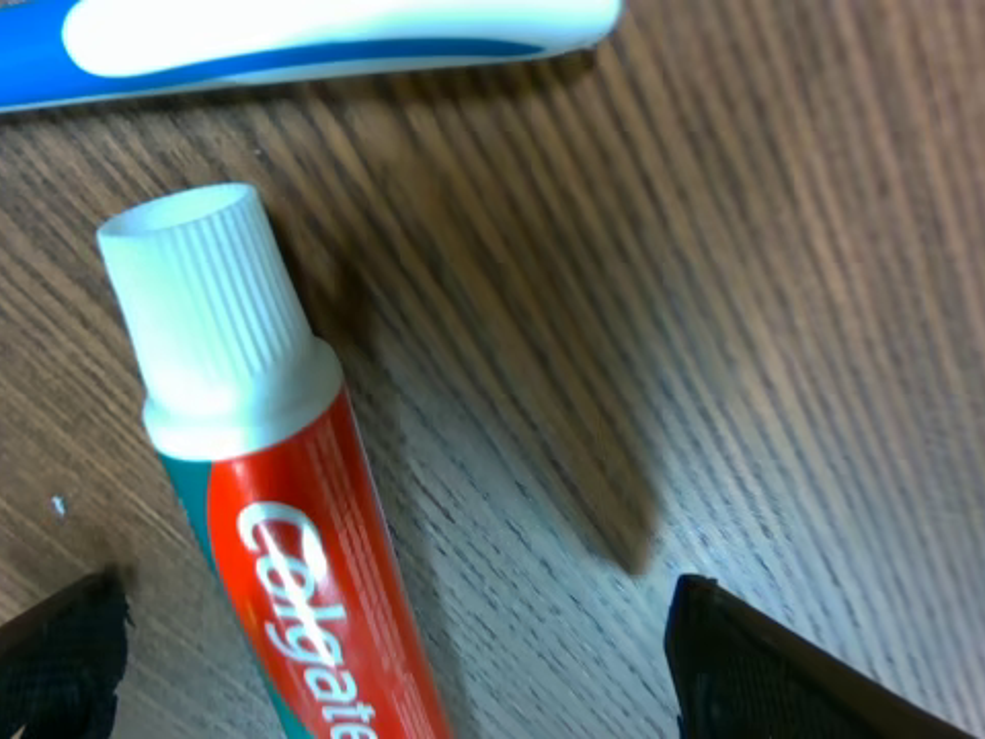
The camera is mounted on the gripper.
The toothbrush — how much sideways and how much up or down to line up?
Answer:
3.0cm left and 7.2cm up
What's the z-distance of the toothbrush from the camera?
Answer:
5.7cm
